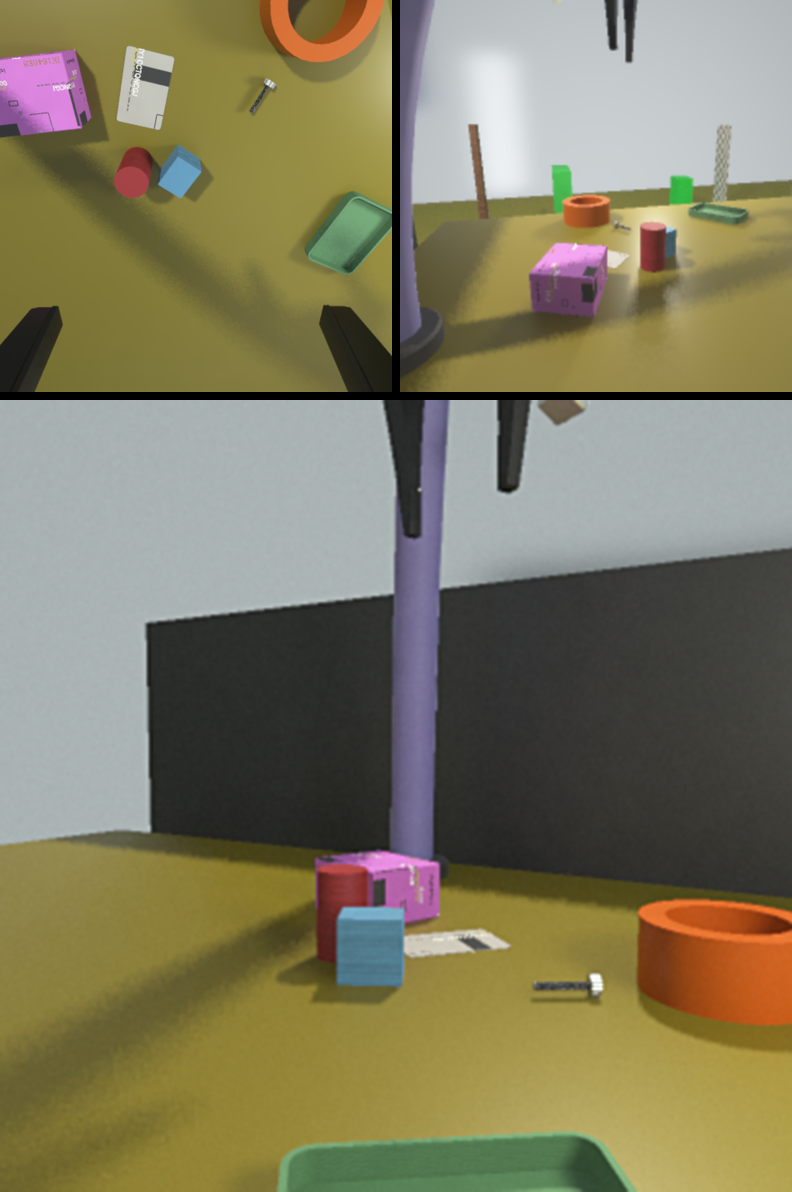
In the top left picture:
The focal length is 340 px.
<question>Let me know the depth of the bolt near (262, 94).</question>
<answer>39.6 centimeters.</answer>
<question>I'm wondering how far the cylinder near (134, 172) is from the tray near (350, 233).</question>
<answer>33.1 centimeters.</answer>
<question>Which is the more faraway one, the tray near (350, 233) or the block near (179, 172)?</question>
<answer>The tray.</answer>
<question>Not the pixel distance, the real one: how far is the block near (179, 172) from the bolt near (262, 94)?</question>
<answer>13.3 centimeters.</answer>
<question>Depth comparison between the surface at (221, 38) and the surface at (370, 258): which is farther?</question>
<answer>The surface at (370, 258).</answer>
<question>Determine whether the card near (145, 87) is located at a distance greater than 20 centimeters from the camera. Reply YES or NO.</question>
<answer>YES.</answer>
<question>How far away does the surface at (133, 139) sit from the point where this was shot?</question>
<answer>42.2 centimeters.</answer>
